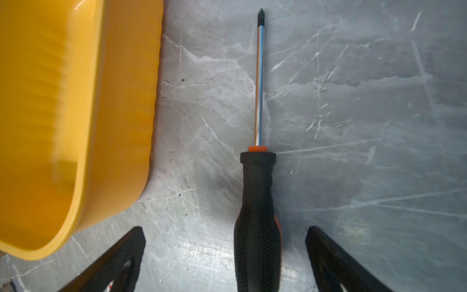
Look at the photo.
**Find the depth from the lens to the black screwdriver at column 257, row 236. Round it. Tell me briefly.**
The depth is 10 centimetres.

